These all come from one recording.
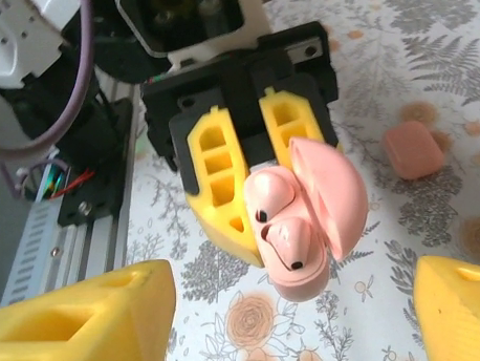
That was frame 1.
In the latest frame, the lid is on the right.
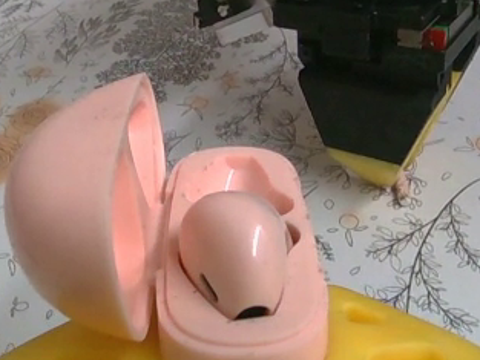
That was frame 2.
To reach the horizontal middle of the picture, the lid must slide right.
